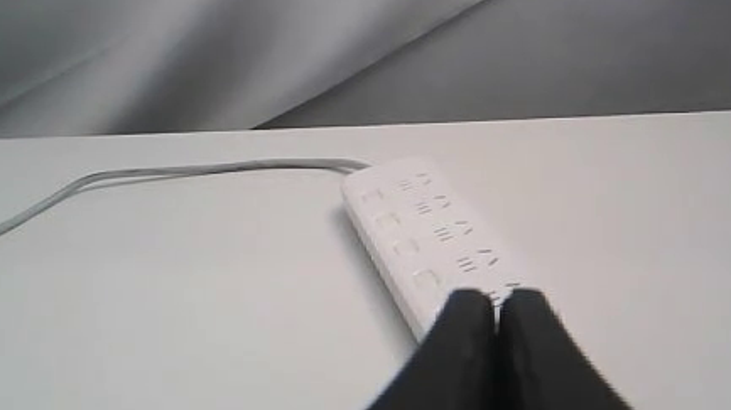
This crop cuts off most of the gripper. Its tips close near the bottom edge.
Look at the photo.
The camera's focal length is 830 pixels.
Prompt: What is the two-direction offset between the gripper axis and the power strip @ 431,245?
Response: left by 31 millimeters / down by 155 millimeters

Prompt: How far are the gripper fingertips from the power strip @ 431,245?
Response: 394 millimeters

